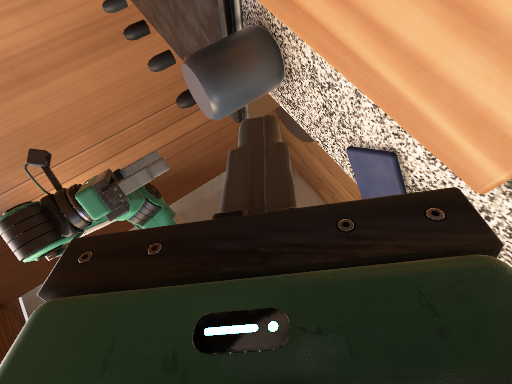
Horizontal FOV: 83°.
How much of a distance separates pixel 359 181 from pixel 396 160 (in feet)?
0.300

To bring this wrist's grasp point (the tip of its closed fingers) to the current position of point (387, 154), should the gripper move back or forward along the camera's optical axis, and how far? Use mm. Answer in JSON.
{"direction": "forward", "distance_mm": 209}

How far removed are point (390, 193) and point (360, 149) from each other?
7.4 centimetres

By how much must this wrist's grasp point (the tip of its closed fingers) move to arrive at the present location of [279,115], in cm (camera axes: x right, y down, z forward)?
(10.4, -31.5, 116.0)

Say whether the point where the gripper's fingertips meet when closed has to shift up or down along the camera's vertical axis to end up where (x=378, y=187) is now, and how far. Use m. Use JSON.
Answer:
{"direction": "down", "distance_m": 0.026}

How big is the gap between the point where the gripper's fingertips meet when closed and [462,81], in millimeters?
189

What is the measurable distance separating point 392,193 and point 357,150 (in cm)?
7.7

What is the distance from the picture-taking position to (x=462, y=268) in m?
0.057

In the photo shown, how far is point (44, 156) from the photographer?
0.433 meters

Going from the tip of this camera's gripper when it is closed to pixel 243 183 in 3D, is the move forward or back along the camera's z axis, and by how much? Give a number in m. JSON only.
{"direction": "back", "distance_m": 0.049}

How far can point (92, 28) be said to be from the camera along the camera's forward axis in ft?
4.225

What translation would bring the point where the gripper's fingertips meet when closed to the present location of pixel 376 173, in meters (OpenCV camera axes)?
(0.166, 0.007, 0.246)

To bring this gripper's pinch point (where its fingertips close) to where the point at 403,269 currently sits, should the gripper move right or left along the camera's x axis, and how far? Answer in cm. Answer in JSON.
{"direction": "right", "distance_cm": 2.7}

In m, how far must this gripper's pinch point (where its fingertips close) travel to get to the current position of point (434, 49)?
0.186

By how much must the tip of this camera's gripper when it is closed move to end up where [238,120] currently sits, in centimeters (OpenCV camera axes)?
(-4.7, -14.9, 57.8)

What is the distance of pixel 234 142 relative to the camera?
2655 millimetres

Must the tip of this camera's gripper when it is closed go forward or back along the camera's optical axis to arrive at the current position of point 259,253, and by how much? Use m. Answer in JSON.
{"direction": "back", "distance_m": 0.091}

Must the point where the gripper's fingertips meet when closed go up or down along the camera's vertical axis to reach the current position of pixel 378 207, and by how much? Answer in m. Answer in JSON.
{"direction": "down", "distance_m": 0.037}

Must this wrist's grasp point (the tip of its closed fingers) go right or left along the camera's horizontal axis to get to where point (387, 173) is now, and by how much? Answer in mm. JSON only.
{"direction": "right", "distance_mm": 172}

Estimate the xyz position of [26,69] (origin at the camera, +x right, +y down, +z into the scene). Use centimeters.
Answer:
(-99.0, -52.9, 125.6)
